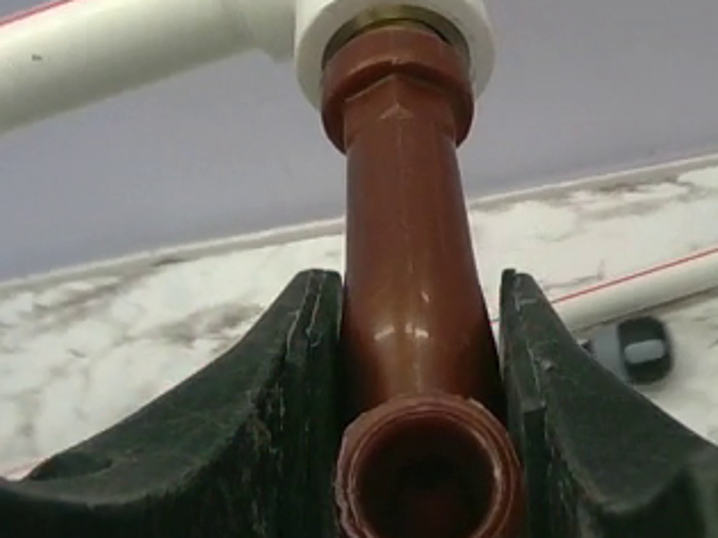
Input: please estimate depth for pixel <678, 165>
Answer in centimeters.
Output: 63.5 cm
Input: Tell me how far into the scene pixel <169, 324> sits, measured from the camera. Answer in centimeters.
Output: 74.3 cm
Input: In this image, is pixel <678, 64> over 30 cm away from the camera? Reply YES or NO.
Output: YES
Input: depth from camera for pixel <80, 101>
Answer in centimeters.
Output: 20.7 cm
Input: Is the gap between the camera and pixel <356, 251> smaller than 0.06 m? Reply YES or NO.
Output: NO
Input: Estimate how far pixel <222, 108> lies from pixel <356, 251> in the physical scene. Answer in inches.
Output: 22.7 in
